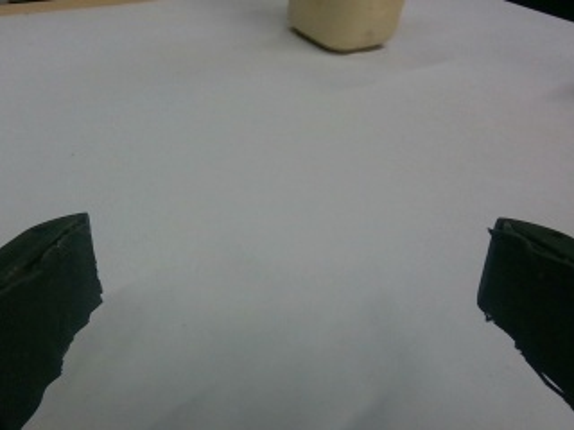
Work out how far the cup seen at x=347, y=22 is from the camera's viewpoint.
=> That's 32.5 centimeters.
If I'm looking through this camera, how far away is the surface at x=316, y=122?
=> About 25.5 centimeters.
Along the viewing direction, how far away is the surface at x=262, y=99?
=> It's roughly 26.6 centimeters from the lens.
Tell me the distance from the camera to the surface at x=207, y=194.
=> Its depth is about 18.7 centimeters.
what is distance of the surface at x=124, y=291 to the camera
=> Estimated at 14.1 centimeters.
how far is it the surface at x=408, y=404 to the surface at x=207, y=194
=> I'd say 12.1 centimeters.
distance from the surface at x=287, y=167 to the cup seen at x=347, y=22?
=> Looks like 17.9 centimeters.
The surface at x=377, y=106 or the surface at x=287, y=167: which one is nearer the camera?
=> The surface at x=287, y=167, it seems.
